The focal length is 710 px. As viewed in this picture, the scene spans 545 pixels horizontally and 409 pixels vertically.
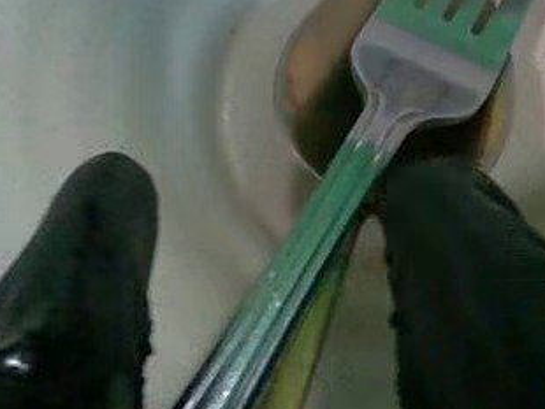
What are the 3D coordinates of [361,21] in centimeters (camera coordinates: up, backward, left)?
(3.5, -13.3, -1.7)

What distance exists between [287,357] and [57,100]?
5.9 cm

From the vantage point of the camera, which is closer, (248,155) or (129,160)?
(129,160)

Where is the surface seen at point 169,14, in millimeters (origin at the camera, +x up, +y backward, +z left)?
(36, -133, 20)

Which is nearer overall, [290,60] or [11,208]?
[11,208]

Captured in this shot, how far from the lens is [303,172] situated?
0.134 metres

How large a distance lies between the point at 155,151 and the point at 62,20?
29 millimetres

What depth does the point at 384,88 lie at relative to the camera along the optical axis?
12.9 cm

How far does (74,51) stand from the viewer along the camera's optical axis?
12.2 cm

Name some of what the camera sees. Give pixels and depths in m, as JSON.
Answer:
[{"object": "metal fork", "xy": [449, 16], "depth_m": 0.126}]

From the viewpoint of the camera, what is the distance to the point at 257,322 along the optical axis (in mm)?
98

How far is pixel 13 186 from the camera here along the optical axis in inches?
4.37

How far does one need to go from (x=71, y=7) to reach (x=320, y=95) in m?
0.048

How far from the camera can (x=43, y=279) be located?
0.257 ft

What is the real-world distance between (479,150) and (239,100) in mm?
45

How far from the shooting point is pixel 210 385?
9.2cm

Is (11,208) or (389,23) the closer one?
(11,208)

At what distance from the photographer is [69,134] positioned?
12.1 cm
